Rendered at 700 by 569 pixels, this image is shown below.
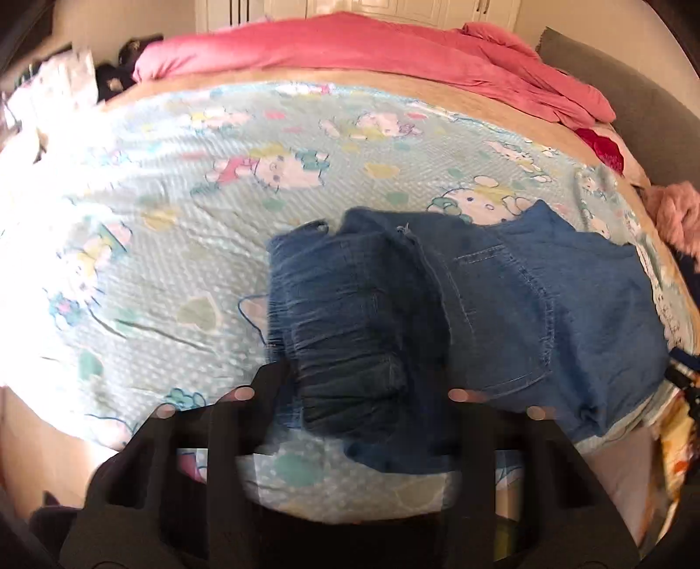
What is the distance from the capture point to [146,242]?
17.2 cm

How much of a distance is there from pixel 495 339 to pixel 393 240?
83 mm

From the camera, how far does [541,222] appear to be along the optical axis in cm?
21.2

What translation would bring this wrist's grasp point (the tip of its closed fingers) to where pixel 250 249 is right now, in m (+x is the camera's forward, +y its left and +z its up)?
(0.050, 0.070, 0.056)

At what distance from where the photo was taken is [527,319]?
5.74 inches

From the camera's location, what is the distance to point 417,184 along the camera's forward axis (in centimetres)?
24.9

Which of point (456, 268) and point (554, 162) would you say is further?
point (554, 162)

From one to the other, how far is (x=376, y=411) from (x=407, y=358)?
2.5 centimetres

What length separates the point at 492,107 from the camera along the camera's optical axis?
532 mm

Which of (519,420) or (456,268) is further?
(456,268)

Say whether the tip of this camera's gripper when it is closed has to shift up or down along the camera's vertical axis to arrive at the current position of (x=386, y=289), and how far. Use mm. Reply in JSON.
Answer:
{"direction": "up", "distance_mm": 31}

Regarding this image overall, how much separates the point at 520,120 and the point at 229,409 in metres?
0.817

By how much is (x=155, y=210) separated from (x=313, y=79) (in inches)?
17.41

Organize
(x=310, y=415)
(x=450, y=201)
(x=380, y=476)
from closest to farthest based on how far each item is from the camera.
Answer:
(x=310, y=415) → (x=380, y=476) → (x=450, y=201)

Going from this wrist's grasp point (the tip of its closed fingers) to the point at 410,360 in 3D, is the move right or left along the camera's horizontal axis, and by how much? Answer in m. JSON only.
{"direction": "right", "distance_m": 0.025}

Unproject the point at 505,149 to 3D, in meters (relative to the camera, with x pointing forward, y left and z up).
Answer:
(0.348, -0.253, 0.211)

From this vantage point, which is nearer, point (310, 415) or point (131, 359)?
point (310, 415)

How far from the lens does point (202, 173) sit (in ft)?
0.757

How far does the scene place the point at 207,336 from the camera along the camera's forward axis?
14.1cm

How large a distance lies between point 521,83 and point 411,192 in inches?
38.43

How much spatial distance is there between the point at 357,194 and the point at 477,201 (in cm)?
12.3

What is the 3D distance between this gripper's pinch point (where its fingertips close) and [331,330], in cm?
2.9

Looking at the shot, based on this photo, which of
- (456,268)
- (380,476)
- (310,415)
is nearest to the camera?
(310,415)

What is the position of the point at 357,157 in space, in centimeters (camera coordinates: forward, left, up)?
(26.7, -0.9, 13.0)

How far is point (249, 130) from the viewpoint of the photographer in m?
0.287

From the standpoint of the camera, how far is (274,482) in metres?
0.109

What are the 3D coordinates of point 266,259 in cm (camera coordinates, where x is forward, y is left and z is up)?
(17.8, 5.7, 1.4)
